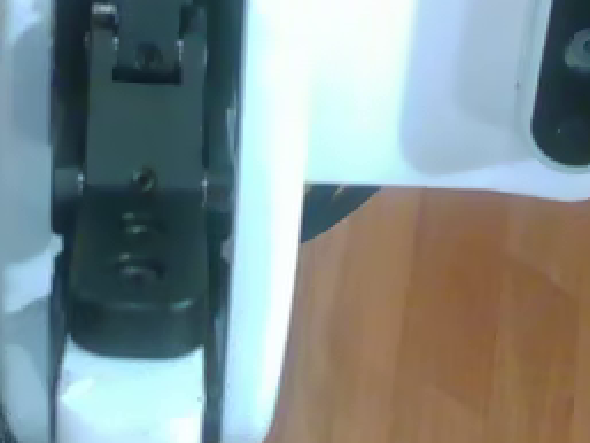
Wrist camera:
How far away does point (563, 265) sit from the point where this was shot? A rough figure will do. Say it as you would aloud.
Answer:
two hundred fifty-seven centimetres
What's the straight distance from point (533, 343) over to point (409, 423)? A rough figure will do. Say it as you would aloud.
Answer:
thirty-eight centimetres
What's the range from the camera to point (313, 402)? A rough figure will do. Say it as you would aloud.
Answer:
two hundred three centimetres
Is the camera more than 500 centimetres away from point (533, 343)? (Y/N)
Answer:
N
distance from camera to point (409, 423)? A rough figure will do. Say it as you would aloud.
Answer:
two hundred seventeen centimetres
distance camera point (455, 216)
A rough figure will do. Say it as you would aloud.
Answer:
two hundred forty centimetres
How far from the camera would you say point (451, 372) is? A rough figure will do. Say it as you would aloud.
Answer:
two hundred twenty-seven centimetres
